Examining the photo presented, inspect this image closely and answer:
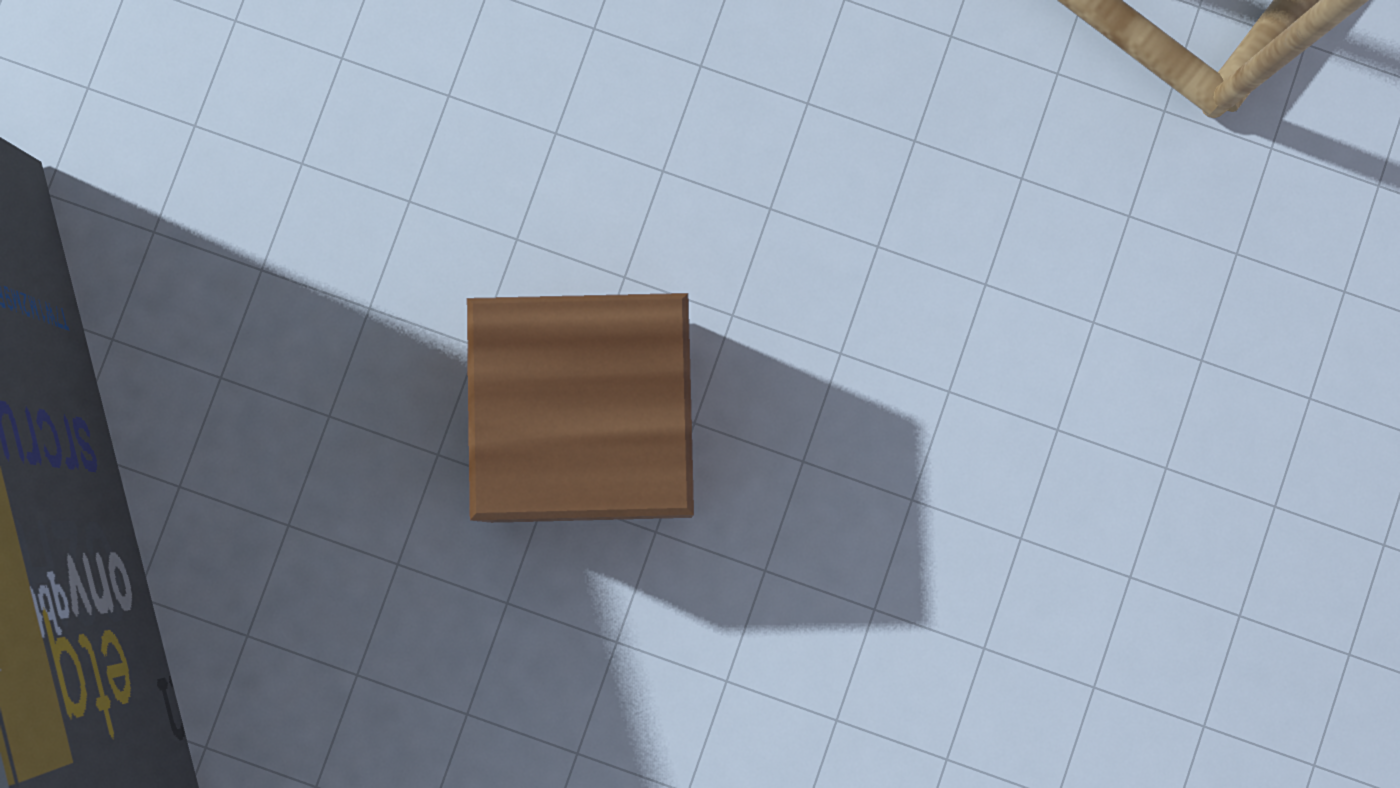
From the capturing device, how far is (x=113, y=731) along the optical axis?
0.218 meters

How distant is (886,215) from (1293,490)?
0.071 meters

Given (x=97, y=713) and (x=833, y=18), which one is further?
(x=833, y=18)

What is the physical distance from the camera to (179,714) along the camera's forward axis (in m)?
0.247

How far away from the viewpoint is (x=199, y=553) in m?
0.250

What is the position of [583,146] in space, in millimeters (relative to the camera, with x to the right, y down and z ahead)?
(-17, -36, 256)

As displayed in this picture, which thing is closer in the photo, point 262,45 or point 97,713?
point 97,713

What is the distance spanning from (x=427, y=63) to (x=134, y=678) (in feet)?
0.314

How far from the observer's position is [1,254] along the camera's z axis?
0.740 feet

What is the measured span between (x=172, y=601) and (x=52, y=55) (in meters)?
0.081

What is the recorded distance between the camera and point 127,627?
235 mm

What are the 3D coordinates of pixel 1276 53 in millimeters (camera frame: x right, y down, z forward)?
(74, -44, 227)

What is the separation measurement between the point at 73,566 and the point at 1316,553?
0.170m

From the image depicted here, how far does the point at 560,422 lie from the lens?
22.4cm

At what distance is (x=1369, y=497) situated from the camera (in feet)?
0.832

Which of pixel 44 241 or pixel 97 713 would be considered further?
pixel 44 241

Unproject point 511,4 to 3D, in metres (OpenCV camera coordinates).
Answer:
(-0.028, -0.057, 0.258)

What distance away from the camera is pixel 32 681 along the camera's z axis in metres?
0.197

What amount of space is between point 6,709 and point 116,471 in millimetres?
66

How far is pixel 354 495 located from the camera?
251 millimetres

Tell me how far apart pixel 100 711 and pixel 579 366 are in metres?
0.072
